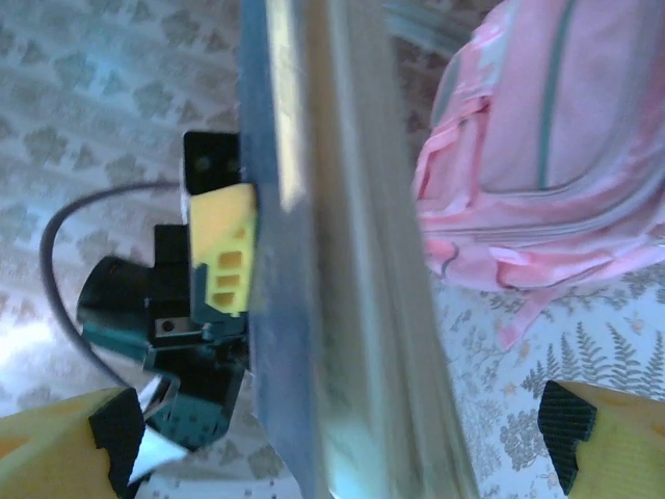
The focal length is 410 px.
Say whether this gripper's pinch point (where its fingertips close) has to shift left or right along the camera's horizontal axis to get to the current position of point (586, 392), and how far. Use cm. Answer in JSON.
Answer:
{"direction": "right", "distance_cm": 5.0}

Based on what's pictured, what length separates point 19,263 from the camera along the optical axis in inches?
26.99

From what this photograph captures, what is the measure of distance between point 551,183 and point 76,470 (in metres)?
0.336

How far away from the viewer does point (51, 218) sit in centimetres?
69.3

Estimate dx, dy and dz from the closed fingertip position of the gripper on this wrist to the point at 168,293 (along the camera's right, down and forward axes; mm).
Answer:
(-90, -12, 123)

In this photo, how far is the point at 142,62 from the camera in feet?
2.366

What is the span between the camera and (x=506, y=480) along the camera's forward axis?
0.379 meters

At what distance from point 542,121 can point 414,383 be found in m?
0.321

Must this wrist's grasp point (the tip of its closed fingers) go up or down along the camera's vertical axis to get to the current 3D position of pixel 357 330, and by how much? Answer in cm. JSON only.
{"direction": "up", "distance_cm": 2.1}

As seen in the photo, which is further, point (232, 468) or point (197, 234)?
point (232, 468)

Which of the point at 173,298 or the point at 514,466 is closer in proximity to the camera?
the point at 173,298

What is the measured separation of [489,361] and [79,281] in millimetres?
674

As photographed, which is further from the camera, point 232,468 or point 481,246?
point 232,468

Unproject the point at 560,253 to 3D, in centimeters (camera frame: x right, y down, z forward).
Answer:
(19.5, 0.3, 34.9)

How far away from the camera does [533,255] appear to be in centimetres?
37.3

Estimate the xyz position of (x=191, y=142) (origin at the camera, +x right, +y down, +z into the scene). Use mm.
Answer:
(-86, -64, 242)

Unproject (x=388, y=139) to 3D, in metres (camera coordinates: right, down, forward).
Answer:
(0.010, -0.021, 0.079)

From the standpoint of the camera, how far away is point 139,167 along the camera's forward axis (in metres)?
0.720

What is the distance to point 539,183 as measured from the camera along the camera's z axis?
0.324m

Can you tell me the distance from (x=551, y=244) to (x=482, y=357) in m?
0.189

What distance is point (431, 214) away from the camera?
486mm

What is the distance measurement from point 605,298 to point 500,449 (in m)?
0.181

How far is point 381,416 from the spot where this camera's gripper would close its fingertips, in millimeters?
27

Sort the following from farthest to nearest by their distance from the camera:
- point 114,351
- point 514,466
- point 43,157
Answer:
point 43,157, point 514,466, point 114,351

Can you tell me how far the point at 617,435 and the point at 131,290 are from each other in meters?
0.281

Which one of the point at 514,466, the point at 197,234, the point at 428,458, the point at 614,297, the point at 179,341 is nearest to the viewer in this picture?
the point at 428,458

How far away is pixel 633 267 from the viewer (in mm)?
317
